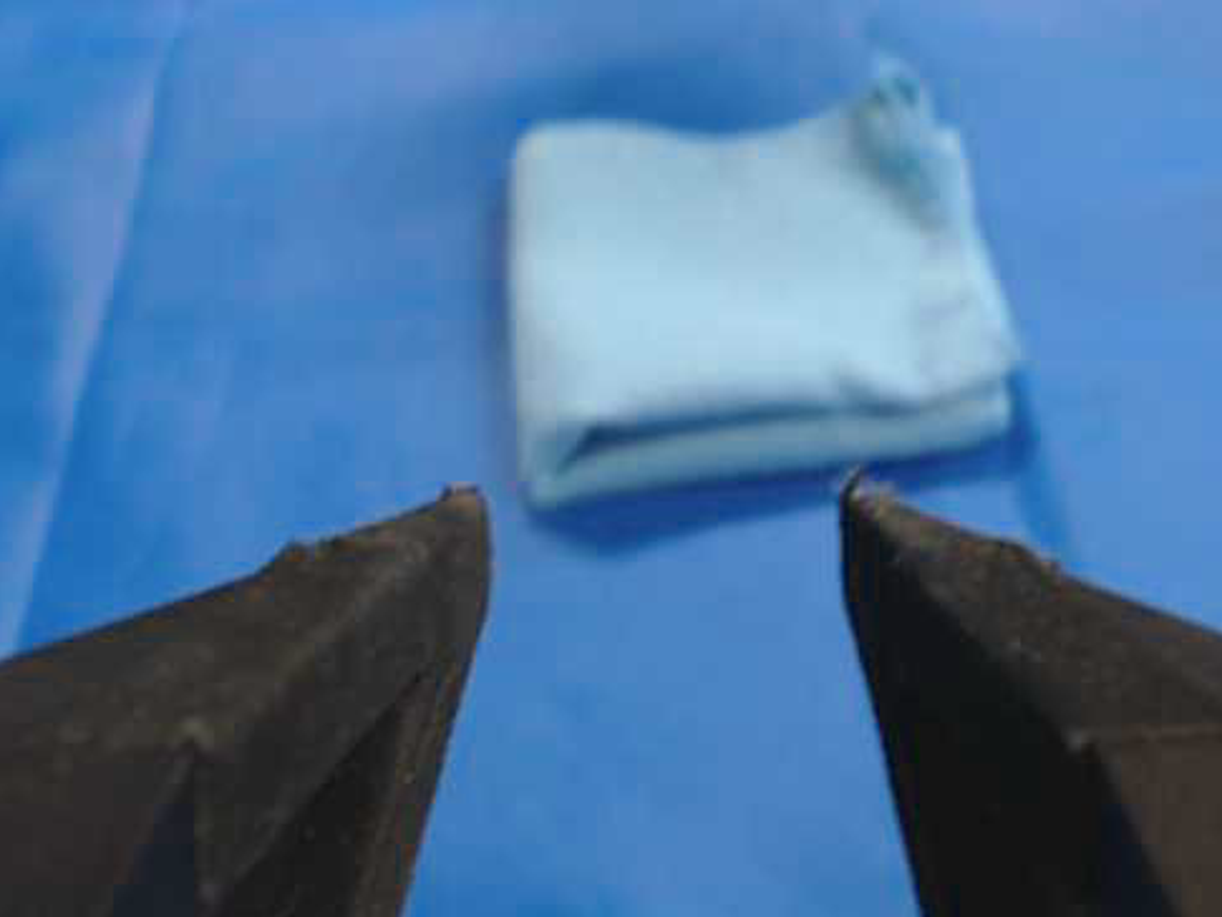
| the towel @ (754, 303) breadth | 14.3 cm |
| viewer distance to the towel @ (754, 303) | 46.6 cm |
